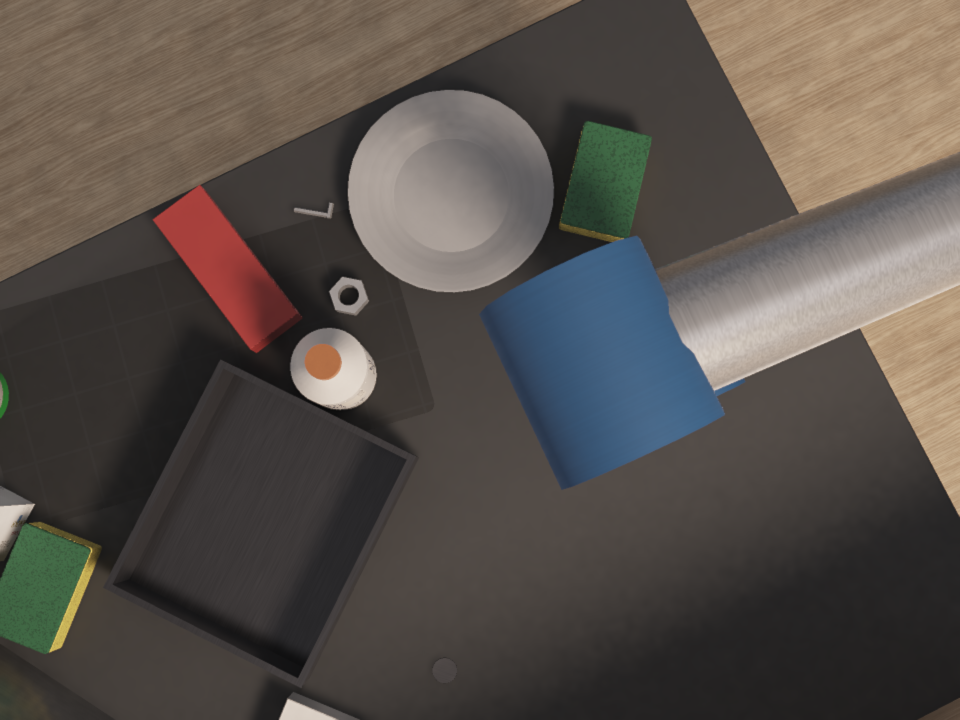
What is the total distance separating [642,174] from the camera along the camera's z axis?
116.4 cm

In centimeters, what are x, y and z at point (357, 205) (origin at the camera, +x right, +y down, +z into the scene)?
(-11.7, -14.7, 117.4)

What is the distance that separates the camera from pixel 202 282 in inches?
45.43

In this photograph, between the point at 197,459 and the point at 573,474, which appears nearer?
the point at 573,474

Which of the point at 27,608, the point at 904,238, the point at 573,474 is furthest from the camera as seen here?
the point at 27,608

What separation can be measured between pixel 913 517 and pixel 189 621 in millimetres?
682

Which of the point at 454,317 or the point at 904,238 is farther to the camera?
the point at 454,317

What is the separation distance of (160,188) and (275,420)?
0.98m

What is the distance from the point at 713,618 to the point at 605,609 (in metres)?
0.10

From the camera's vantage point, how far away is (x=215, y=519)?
116.5 centimetres

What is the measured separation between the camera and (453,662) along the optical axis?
1.15 metres

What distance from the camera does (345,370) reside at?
1.06 metres

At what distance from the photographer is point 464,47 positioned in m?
2.06

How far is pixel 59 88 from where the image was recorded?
2051 mm

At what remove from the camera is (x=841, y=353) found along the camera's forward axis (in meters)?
1.18

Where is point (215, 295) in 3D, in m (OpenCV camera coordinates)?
(-0.248, -0.060, 1.153)

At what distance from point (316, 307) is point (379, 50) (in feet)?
3.24
